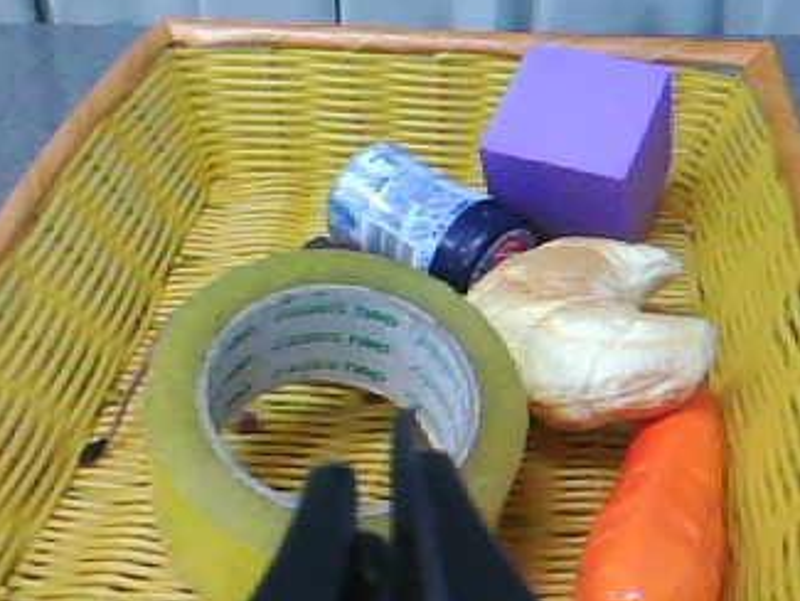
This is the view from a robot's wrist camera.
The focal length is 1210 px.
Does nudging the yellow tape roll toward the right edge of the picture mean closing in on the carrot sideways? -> Yes
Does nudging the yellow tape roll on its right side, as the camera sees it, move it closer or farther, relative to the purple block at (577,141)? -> Farther
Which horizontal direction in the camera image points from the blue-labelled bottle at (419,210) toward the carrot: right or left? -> Right
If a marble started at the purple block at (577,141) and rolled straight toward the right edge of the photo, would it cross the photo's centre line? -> No
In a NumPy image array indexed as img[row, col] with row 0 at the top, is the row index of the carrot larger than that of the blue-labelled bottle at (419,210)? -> Yes
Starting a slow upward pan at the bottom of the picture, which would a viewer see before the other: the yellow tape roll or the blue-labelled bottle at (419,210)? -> The yellow tape roll
